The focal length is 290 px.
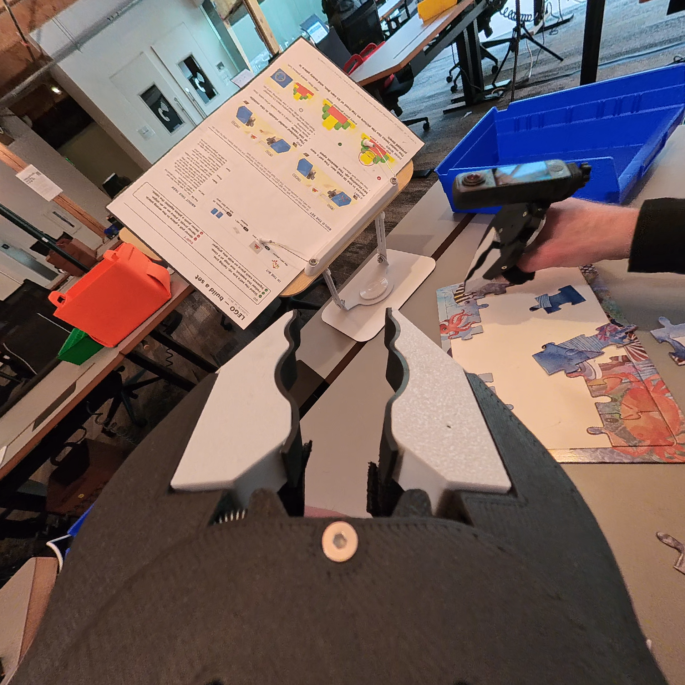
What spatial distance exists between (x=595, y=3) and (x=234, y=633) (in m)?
1.747

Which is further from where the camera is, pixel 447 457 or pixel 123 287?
pixel 123 287

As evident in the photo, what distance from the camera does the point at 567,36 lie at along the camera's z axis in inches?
100.06

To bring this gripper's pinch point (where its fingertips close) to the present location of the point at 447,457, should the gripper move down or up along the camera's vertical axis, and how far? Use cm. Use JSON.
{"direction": "down", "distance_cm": 4.2}

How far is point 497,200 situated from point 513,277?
0.394ft

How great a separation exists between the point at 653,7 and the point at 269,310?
368.1cm

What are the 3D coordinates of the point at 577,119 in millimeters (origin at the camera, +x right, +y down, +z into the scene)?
(426, -404, 521)

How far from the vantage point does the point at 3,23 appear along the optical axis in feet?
12.989

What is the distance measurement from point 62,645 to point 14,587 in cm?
72.7

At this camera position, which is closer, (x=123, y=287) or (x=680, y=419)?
(x=680, y=419)

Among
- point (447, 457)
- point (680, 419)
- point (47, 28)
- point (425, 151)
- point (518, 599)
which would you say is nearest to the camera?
point (518, 599)

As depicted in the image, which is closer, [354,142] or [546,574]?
[546,574]

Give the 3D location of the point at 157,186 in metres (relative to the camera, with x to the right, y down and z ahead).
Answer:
(-0.283, -0.239, 0.440)

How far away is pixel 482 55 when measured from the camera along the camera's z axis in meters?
2.808

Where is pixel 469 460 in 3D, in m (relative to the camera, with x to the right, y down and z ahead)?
(0.029, 0.027, 0.066)

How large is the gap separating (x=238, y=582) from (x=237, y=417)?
39 mm

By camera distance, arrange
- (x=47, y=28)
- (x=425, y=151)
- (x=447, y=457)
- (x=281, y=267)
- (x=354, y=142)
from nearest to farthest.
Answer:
(x=447, y=457) < (x=281, y=267) < (x=354, y=142) < (x=425, y=151) < (x=47, y=28)

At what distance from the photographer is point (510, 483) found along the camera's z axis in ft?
0.203

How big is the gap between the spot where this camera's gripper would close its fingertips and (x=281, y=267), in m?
0.320

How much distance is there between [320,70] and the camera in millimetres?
490

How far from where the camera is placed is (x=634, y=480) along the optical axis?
268mm

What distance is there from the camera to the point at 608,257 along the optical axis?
316mm

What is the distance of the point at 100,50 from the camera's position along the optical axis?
4.978 meters

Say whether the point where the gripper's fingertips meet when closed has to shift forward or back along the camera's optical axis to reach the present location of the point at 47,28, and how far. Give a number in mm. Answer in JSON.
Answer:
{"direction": "forward", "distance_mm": 4310}

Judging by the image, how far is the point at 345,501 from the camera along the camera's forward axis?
38.1cm

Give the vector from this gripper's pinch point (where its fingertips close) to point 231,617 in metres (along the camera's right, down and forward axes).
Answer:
(-0.016, 0.055, -0.110)

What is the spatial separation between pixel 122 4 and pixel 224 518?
8.339 metres
